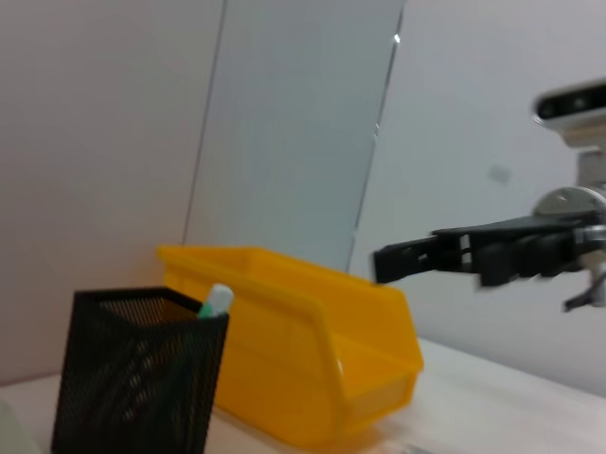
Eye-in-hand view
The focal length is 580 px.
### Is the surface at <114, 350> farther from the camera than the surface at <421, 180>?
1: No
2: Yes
1: No

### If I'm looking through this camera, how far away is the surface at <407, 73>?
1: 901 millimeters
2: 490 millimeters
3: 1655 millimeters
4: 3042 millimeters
1: 901 millimeters

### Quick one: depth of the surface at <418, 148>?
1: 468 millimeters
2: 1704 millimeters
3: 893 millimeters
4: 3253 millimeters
3: 893 millimeters

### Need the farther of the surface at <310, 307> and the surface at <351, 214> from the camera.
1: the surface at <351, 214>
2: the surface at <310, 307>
1: the surface at <351, 214>

